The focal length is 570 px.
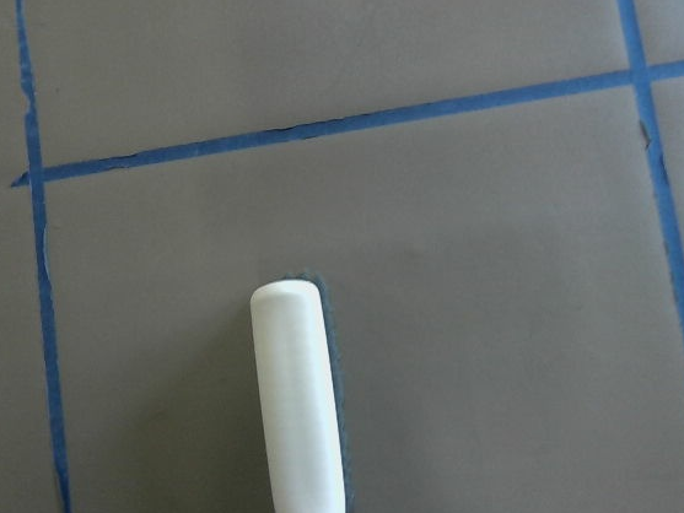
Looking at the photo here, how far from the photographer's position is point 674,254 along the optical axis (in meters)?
0.329

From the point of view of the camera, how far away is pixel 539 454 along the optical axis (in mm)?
331

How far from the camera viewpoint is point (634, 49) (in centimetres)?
33.9

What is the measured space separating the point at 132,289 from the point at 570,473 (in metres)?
0.290

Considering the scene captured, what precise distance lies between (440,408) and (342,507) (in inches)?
3.27

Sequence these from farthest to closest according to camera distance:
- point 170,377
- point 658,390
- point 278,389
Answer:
1. point 170,377
2. point 658,390
3. point 278,389

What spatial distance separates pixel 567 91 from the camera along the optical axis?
34.2cm

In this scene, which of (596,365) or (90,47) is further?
(90,47)

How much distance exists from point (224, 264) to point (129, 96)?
13.0cm

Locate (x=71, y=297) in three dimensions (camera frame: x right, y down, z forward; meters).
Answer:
(-0.176, 0.027, 0.371)

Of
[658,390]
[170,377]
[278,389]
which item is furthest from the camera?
[170,377]

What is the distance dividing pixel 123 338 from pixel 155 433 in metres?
0.064

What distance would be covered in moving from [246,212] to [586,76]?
0.225 m

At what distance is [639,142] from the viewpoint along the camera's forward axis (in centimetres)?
33.5

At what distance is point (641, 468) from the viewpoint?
324mm

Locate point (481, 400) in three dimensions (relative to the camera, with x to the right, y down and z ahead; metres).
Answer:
(0.083, 0.086, 0.337)

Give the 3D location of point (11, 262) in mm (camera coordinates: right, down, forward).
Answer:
(-219, 4, 377)

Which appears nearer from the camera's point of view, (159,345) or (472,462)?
(472,462)

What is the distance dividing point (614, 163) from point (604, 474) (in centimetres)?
18.1

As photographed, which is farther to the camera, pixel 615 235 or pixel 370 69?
pixel 370 69

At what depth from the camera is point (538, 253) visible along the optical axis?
338mm

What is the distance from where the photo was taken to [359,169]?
0.354 meters

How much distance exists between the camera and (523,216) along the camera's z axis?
341 millimetres
